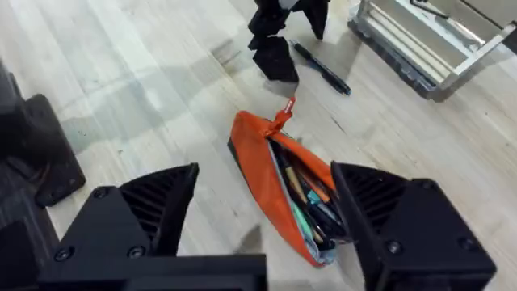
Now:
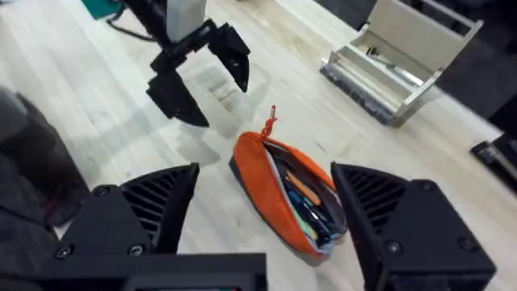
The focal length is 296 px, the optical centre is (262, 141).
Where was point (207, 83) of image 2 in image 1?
[210, 44]
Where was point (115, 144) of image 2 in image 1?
[107, 116]
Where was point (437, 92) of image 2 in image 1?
[503, 52]
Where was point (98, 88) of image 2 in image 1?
[89, 50]
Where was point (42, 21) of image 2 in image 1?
out of view
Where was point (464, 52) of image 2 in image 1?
out of view
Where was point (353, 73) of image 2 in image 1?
[389, 29]
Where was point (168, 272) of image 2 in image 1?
on the gripper
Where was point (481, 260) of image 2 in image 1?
on the gripper
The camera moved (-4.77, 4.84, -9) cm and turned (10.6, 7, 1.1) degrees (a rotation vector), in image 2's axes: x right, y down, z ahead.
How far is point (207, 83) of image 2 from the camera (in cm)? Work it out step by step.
In image 1: (210, 44)
Lens distortion: small
Without the rotation = (210, 44) rotated by (-10.6, -7, -1.1) degrees = (173, 101)
Disparity in x = 173 - 207 = -34 px
Pixels from centre = 173 - 262 = -89 px
Depth = (focal length * move right - pixels from centre * move ahead) / disparity = (296 * (-4.77) - (-89) * (-9)) / (-34) = (-1411.92 - 801) / (-34) = -2212.92 / (-34) = 65.1 cm
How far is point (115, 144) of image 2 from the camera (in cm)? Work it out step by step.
In image 1: (107, 116)
Lens distortion: small
Without the rotation = (107, 116) rotated by (-10.6, -7, -1.1) degrees = (57, 175)
Disparity in x = 57 - 115 = -58 px
Pixels from centre = 57 - 262 = -205 px
Depth = (focal length * move right - pixels from centre * move ahead) / disparity = (296 * (-4.77) - (-205) * (-9)) / (-58) = (-1411.92 - 1845) / (-58) = -3256.92 / (-58) = 56.2 cm
